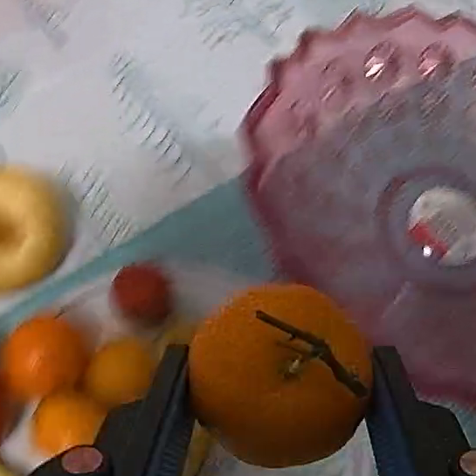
[request] Tell me how wide the stemmed orange tangerine is.
[reply] 3.6 cm
